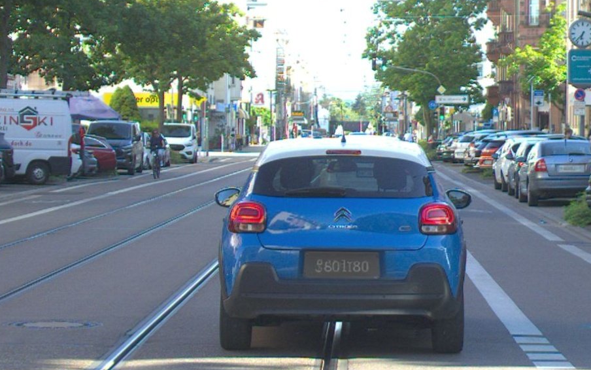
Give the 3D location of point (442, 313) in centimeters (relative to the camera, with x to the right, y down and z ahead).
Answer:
(97, 84, 1469)

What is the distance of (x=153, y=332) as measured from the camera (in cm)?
1713

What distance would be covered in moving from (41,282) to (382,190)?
852 cm

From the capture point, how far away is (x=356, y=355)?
50.7 ft

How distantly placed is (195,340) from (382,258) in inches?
96.3

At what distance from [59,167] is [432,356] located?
48645 mm

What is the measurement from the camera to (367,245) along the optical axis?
14.7 m

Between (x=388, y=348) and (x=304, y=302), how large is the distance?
154cm

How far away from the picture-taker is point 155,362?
1516 cm

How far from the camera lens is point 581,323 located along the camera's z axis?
61.0 feet

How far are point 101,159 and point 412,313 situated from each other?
54.9 m

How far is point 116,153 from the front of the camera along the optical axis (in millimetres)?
77579

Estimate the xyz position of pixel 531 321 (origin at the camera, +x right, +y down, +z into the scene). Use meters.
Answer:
(1.96, 1.13, 18.60)

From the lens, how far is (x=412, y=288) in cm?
1463

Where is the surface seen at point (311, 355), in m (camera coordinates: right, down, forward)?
(0.11, 1.16, 15.35)

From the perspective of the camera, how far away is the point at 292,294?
1465 cm

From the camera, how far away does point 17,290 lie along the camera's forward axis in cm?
2153
